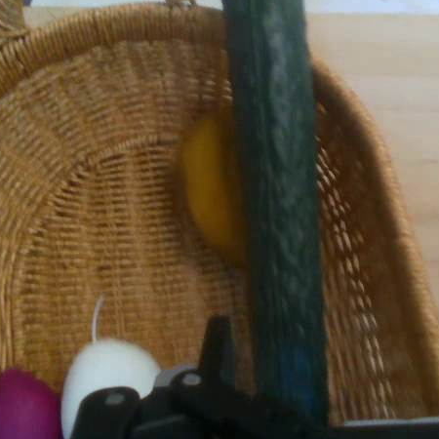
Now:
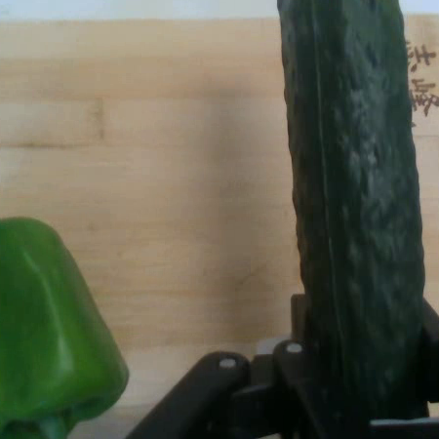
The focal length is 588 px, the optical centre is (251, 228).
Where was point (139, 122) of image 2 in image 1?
out of view
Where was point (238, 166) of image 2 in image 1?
out of view
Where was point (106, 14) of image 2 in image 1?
out of view
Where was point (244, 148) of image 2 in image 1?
out of view
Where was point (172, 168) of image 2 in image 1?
out of view
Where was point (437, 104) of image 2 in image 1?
out of view
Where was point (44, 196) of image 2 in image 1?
out of view
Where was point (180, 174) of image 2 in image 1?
out of view
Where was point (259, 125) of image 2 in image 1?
out of view
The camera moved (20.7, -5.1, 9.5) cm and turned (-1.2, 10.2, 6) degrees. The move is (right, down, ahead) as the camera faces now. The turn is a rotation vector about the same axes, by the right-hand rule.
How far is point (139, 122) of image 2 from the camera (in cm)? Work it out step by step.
Match in image 1: out of view, so can't triangulate
Estimated depth: about 28.2 cm
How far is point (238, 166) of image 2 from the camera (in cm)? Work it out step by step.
Match in image 1: out of view, so can't triangulate
Estimated depth: about 27.9 cm
